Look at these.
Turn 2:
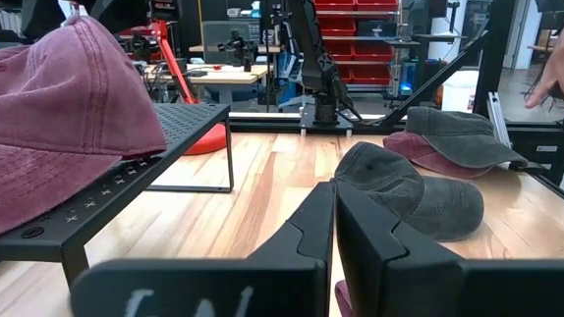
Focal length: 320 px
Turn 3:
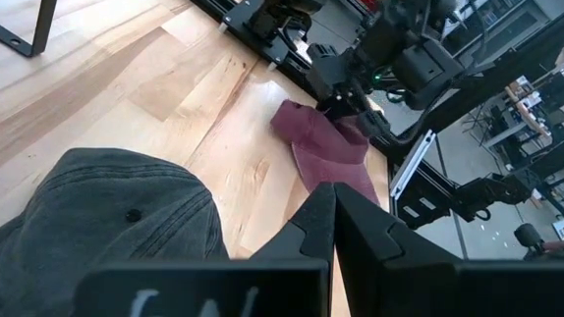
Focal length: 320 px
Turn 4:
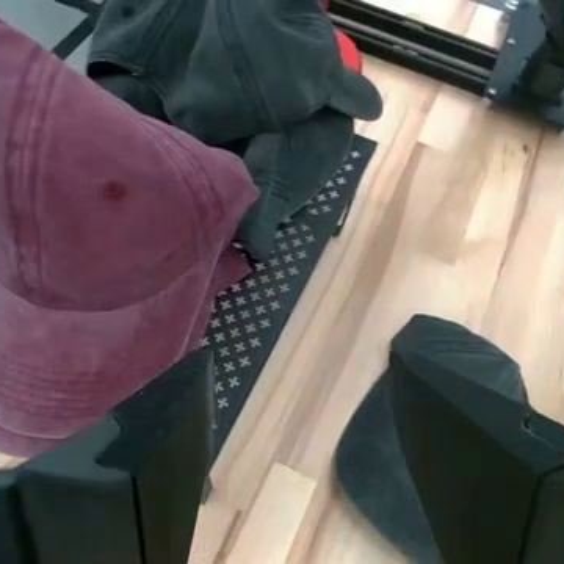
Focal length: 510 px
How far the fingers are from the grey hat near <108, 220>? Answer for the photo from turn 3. Roughly 174 millimetres
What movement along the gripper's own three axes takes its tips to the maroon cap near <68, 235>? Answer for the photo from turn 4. 89 millimetres left, 4 millimetres up and 105 millimetres forward
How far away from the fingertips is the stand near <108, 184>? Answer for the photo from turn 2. Roughly 195 millimetres
